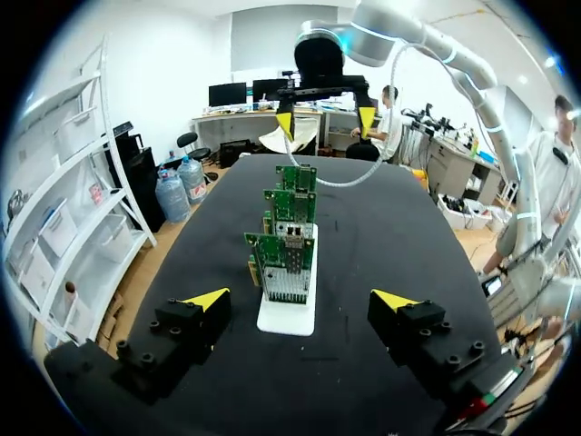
Input: What distance separates the spot at pixel x=288, y=182 from the camera (millimetres)?
Output: roughly 298 mm
Input: For the log: distance between the black table near x=390, y=228 and the spot at pixel x=331, y=227 (millimetres)?
Output: roughly 142 mm
Input: How distant is the spot at pixel x=288, y=182 from the spot at pixel x=368, y=87 (millimetres)?
Output: roughly 193 mm
